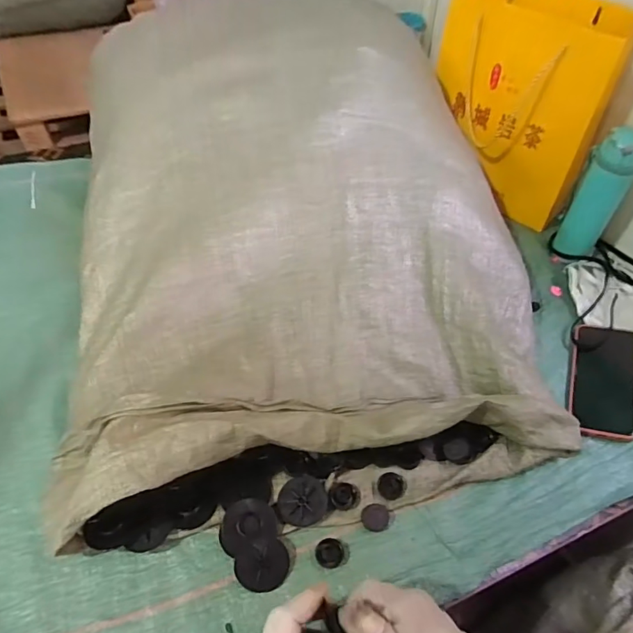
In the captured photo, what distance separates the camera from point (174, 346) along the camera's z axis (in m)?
0.53

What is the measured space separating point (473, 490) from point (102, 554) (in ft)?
1.25

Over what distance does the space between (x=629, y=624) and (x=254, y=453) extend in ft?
1.45

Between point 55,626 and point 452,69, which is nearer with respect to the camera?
point 55,626

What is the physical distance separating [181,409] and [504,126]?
589 millimetres

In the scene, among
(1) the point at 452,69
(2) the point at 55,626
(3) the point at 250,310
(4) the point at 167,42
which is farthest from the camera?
(1) the point at 452,69

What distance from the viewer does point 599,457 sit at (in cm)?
51.1

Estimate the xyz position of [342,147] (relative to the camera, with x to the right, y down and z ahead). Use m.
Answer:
(0.033, -0.185, 0.590)

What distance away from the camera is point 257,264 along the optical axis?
1.860 ft

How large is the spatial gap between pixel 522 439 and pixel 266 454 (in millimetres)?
270

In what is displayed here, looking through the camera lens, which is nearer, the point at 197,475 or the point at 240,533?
the point at 240,533

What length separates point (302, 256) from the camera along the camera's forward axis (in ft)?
1.86

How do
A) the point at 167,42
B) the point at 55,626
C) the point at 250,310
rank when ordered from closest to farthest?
1. the point at 55,626
2. the point at 250,310
3. the point at 167,42

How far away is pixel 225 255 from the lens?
566 millimetres

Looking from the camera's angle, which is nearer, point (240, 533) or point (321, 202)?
point (240, 533)

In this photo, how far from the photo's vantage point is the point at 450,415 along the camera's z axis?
0.46 m

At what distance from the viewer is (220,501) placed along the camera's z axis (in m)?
0.48

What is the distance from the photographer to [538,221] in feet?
2.48

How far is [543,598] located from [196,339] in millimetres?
578

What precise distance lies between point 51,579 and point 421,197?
1.801 feet

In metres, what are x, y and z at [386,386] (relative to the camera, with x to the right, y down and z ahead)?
(0.078, 0.080, 0.525)

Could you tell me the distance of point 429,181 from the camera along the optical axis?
58.5 cm

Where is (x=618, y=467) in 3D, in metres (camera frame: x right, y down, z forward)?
(0.342, 0.171, 0.502)
